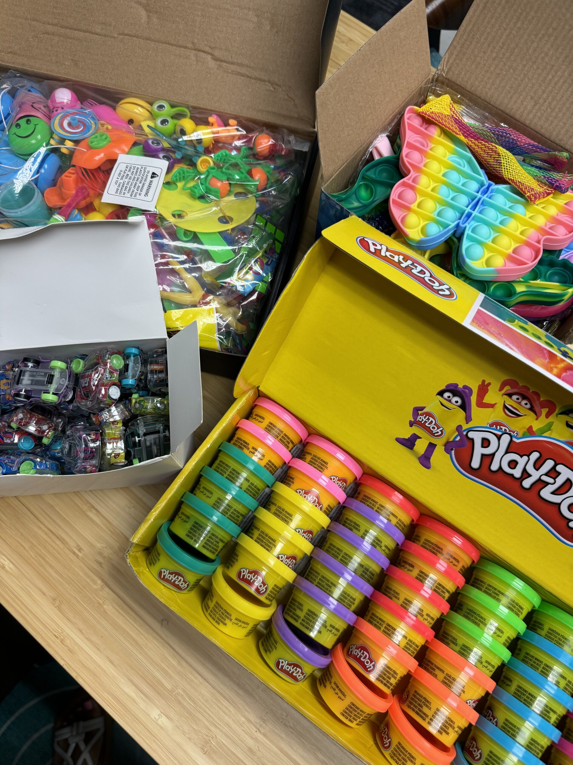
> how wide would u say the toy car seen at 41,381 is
0.029 metres
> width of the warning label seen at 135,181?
0.049 metres
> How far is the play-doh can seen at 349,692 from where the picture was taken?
0.391 metres
